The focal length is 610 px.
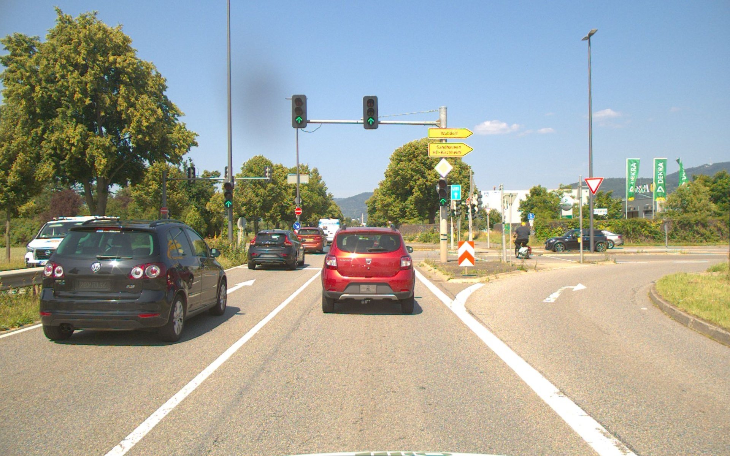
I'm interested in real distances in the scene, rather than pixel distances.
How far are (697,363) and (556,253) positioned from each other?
93.0 ft

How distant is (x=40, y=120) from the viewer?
42379mm

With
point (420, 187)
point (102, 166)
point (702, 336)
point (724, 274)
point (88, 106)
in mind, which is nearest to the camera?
point (702, 336)

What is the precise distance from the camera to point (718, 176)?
74.6 meters

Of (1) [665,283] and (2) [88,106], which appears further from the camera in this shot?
(2) [88,106]

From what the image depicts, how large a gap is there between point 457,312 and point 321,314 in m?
2.52

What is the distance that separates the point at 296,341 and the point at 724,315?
6536 millimetres

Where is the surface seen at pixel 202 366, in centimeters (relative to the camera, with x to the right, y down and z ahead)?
(-184, 148, 671)

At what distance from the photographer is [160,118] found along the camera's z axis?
44.5 meters

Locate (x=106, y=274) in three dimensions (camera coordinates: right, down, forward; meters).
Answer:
(-3.16, 0.57, 7.32)

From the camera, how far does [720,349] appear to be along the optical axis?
320 inches

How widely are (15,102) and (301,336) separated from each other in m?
41.0

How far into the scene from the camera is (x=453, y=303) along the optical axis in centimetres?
1275

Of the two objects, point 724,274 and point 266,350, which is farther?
point 724,274

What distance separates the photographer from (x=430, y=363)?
7145mm

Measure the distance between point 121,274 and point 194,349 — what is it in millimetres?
1282

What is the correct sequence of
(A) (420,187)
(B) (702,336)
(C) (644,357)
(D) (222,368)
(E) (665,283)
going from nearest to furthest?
(D) (222,368), (C) (644,357), (B) (702,336), (E) (665,283), (A) (420,187)

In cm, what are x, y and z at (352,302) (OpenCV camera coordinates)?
(-34, 139, 1144)

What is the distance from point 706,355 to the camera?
7.65m

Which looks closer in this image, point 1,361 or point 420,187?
point 1,361

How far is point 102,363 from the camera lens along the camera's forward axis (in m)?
6.99

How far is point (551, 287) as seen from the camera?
53.8 ft

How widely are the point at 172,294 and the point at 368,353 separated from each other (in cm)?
270
